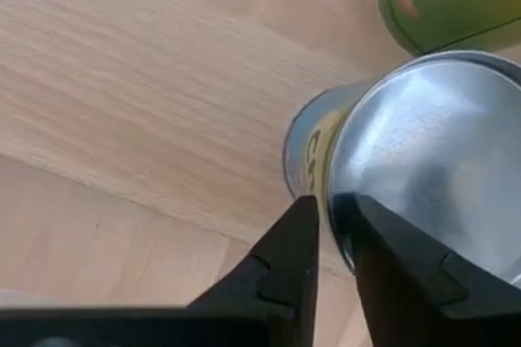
Before approaching the blue-labelled can at (445,164), the arm must first move 1 in to the right and 0 in up.
